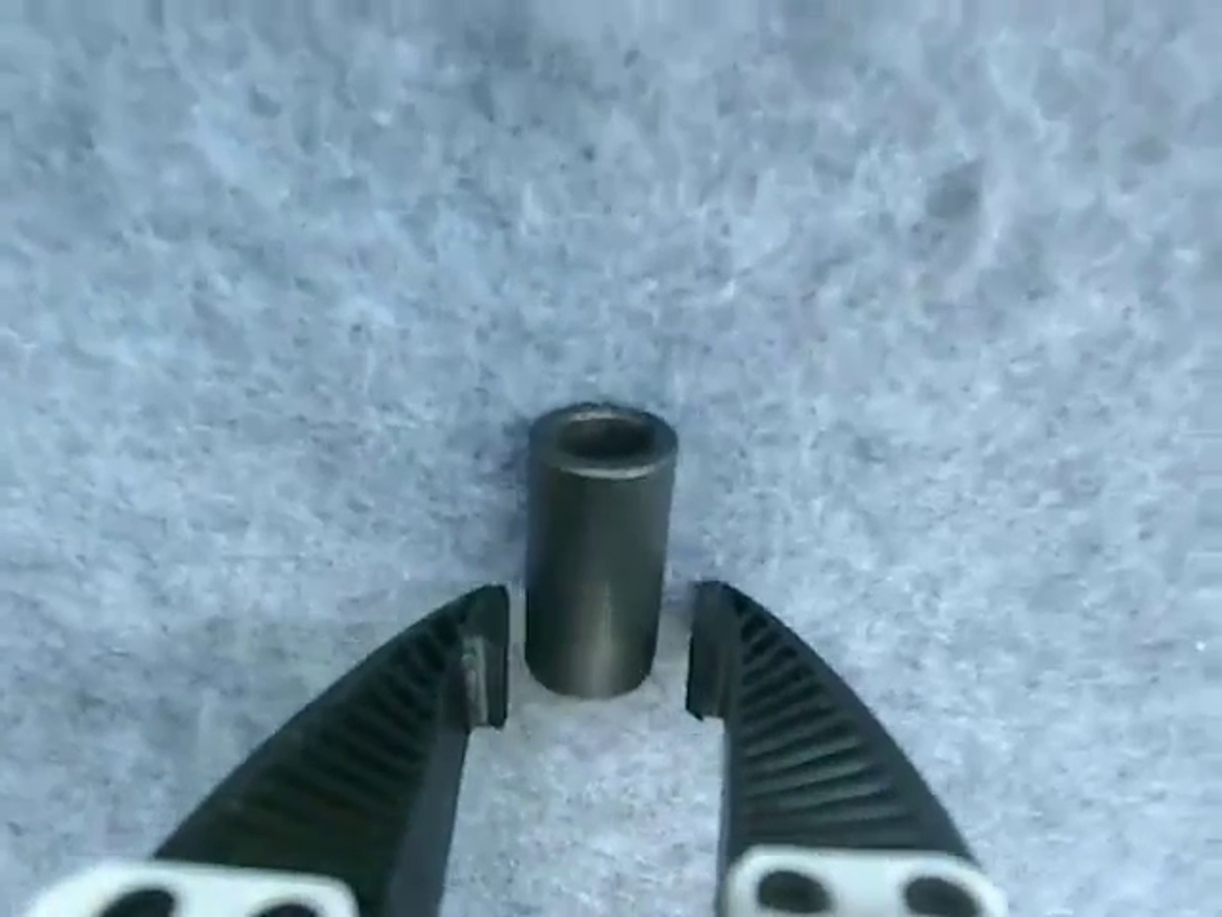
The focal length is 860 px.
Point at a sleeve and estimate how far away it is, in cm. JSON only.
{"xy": [600, 545], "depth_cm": 10.4}
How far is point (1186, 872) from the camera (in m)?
0.15
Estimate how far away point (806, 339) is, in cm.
10.4
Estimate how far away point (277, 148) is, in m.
0.10
